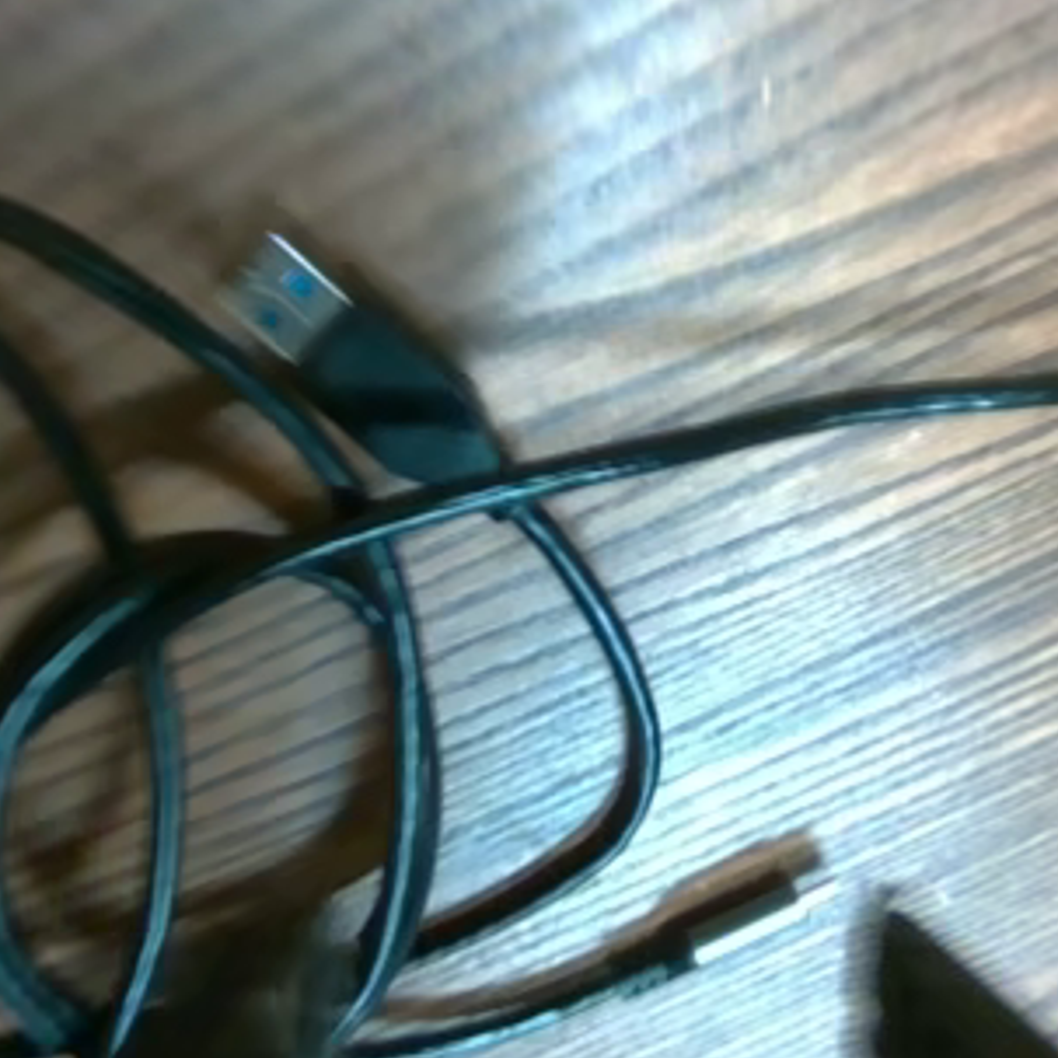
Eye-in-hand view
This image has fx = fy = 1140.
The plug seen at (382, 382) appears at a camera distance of 6 in.
